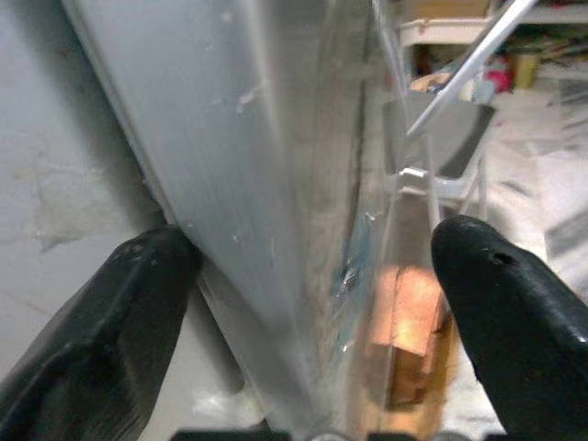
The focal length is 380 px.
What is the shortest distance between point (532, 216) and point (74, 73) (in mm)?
1292

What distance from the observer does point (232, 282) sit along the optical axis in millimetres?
95

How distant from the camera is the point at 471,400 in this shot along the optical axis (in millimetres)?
786

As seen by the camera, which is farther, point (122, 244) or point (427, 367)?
point (427, 367)

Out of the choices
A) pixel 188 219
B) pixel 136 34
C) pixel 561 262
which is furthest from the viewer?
pixel 561 262

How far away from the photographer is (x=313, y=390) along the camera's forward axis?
12.5 centimetres

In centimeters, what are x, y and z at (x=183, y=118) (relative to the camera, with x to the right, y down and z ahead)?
(-2.1, -1.9, 6.9)

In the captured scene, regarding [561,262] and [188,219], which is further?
[561,262]

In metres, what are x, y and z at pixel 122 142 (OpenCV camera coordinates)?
(-0.037, -0.016, 0.079)

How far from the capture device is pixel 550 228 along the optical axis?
1.081m

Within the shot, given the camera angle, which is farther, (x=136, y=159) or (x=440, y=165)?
(x=440, y=165)

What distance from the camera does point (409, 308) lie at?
75.3cm

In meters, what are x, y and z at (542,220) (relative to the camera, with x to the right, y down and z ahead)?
(0.724, 0.006, 1.107)

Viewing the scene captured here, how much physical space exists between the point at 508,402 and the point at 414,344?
2.245 feet

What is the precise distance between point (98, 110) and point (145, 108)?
0.011m

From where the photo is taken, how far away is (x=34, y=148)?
0.079 meters

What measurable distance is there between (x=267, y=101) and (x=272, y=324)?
6.0cm

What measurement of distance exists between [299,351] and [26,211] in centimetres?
7.7

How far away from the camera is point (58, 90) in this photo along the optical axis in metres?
0.071

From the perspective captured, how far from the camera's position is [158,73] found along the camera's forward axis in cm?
6.6

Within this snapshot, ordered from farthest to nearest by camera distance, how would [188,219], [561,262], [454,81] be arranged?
[561,262] > [454,81] > [188,219]

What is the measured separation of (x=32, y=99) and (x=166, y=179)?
0.029 meters

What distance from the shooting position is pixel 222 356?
5.05 inches
